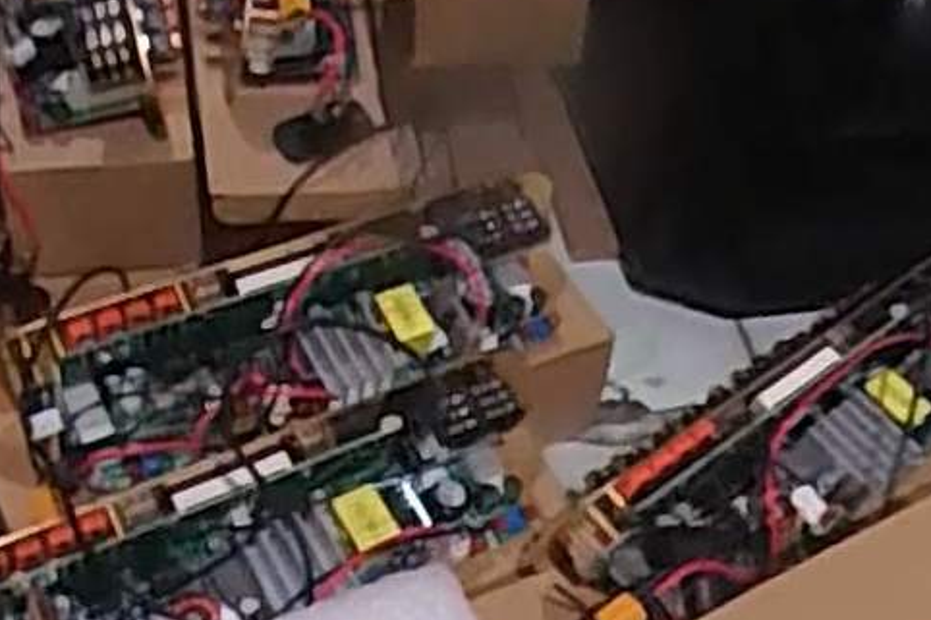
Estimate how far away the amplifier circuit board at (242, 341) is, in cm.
68.7
